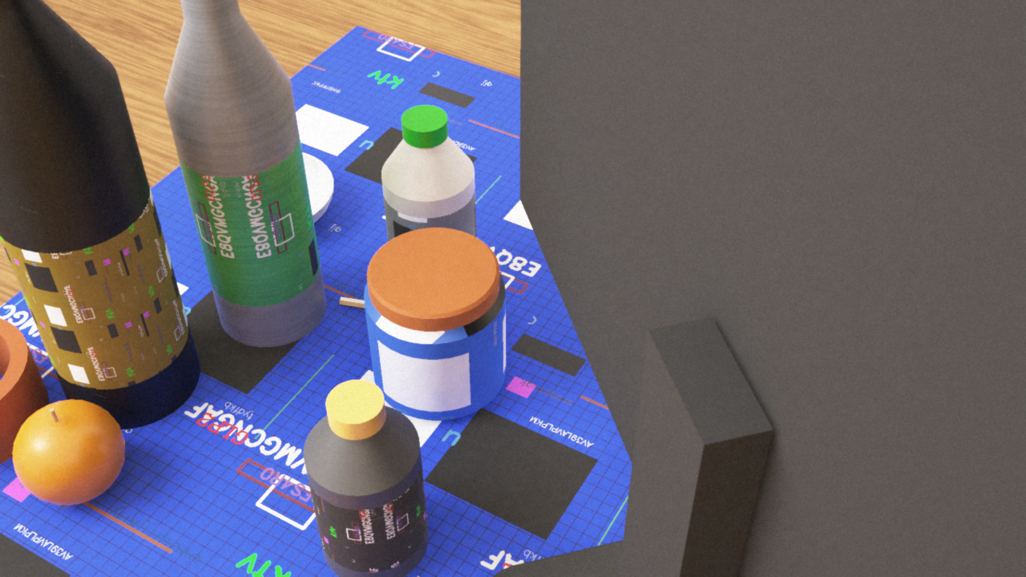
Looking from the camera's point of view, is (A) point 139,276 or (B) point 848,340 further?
(A) point 139,276

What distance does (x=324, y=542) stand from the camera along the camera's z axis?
2.139ft

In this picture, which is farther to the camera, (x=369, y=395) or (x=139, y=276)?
(x=139, y=276)

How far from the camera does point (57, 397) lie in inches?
29.99

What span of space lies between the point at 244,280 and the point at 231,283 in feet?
0.036

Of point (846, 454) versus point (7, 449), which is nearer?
point (846, 454)

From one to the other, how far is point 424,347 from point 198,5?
0.234 metres

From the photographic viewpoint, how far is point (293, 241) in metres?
0.745

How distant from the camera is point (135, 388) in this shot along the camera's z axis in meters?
0.720

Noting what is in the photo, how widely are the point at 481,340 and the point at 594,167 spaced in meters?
0.190

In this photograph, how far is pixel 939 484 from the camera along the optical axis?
11.42 inches

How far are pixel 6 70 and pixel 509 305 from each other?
0.376 meters

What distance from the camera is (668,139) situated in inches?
17.25

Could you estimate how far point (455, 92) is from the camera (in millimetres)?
1015

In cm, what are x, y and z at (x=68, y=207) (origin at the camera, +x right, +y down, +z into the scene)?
(-23.9, -4.4, 61.5)

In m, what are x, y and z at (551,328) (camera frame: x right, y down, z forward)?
(0.027, 0.029, 0.807)

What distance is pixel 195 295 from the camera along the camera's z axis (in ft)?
2.728
